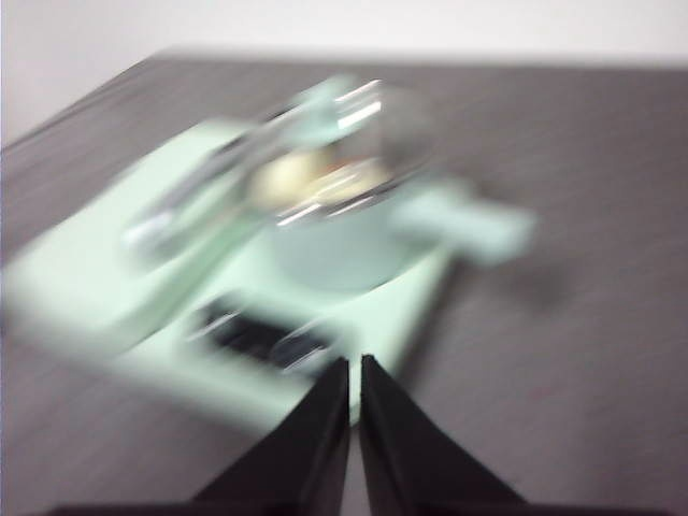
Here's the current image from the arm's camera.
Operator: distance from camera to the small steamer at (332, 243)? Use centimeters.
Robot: 34.5 centimeters or so.
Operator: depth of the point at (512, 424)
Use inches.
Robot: The depth is 13.6 inches.
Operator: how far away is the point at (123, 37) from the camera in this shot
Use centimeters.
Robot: 105.0 centimeters or so.
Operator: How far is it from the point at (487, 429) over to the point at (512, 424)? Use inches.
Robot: Looks like 0.7 inches.
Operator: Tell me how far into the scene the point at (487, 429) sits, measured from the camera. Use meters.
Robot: Its depth is about 0.345 meters.
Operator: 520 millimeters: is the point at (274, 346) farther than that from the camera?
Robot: no
